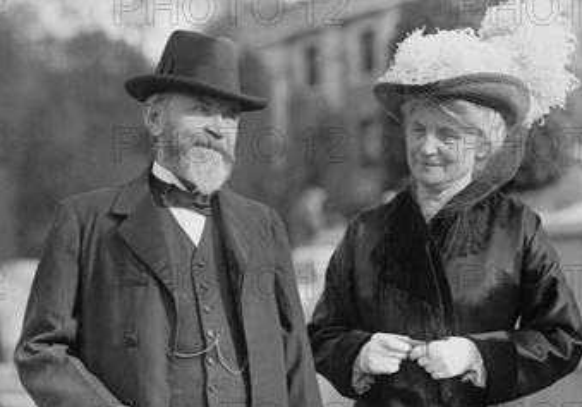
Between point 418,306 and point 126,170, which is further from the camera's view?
point 126,170

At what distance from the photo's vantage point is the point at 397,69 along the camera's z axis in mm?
3413

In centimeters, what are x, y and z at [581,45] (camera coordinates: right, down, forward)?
(109, -59, 435)

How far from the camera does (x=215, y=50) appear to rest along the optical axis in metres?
3.19

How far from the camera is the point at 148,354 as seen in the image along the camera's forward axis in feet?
9.58

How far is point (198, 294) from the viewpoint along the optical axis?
299cm

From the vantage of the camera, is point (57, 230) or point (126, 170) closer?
point (57, 230)

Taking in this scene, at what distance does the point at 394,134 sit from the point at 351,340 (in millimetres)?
1120

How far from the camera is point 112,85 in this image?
4107 millimetres

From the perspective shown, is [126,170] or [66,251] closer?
[66,251]

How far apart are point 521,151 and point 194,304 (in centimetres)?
113

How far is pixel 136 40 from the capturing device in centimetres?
412

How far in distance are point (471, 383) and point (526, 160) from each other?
134cm

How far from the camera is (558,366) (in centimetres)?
314

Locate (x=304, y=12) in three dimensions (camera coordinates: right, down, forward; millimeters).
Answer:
(51, -706, 4293)

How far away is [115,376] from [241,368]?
0.32m

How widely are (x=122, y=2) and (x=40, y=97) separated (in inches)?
17.7

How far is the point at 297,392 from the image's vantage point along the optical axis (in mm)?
3068

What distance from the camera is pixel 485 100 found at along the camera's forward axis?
331 centimetres

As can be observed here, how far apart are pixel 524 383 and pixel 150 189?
3.73 ft

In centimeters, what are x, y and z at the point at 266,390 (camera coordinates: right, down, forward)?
(-6, 48, 297)
